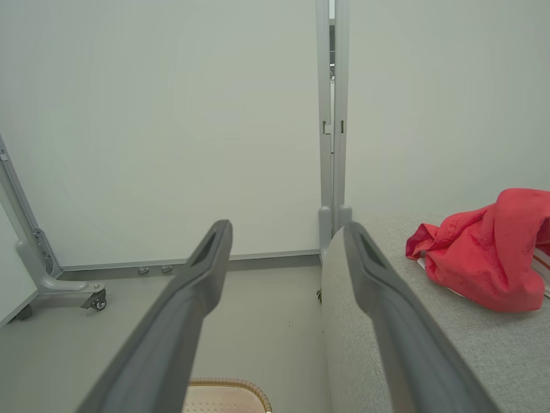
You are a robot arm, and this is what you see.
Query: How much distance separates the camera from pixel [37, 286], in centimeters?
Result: 86.3 cm
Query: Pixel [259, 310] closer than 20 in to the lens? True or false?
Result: false
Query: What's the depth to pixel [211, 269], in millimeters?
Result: 83 mm
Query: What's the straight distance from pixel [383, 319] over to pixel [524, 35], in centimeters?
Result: 100.5 cm
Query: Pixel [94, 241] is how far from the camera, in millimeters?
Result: 958 mm
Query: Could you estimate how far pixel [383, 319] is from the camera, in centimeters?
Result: 7.3 cm
